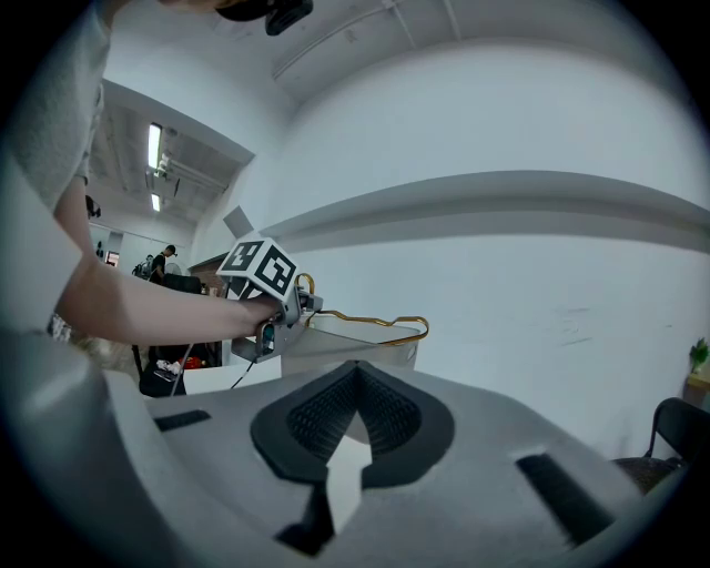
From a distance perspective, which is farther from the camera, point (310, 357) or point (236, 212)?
point (236, 212)

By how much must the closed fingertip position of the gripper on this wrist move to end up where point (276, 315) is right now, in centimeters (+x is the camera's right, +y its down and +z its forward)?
(-10.3, -0.2, 10.9)

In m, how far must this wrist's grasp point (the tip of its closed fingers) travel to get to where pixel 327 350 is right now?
0.272

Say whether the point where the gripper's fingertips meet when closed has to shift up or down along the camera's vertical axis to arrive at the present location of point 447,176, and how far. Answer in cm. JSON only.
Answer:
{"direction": "up", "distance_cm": 38.7}

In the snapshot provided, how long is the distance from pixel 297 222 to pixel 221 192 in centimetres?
343.3

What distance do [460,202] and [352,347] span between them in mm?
658

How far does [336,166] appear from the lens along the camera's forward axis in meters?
0.754

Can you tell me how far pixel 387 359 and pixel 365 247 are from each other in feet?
1.863

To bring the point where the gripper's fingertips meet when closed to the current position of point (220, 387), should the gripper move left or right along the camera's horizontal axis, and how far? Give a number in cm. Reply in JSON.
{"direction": "left", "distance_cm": 40.4}

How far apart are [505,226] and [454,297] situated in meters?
0.326

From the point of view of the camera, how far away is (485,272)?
497 mm

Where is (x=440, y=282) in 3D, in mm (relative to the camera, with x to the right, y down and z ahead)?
(311, 12, 578)

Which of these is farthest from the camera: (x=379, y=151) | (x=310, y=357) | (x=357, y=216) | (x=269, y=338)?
(x=357, y=216)

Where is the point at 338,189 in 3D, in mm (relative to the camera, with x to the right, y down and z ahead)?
(-80, -410, 707)

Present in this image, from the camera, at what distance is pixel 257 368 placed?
0.559 metres

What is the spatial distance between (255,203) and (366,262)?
969mm

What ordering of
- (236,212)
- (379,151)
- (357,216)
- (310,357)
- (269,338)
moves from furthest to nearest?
(236,212) → (357,216) → (379,151) → (310,357) → (269,338)

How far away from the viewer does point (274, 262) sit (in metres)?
0.190

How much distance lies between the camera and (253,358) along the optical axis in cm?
18.2

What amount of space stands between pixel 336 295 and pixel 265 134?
5.228ft

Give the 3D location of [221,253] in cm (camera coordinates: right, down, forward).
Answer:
(-174.8, -33.0, 181.0)

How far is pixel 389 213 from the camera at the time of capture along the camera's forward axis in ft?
2.404

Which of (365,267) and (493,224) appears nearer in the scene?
(493,224)

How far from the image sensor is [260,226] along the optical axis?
1089 millimetres

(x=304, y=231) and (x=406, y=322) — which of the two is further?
(x=304, y=231)

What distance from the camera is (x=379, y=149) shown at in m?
0.627

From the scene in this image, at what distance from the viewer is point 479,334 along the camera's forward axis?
0.477 meters
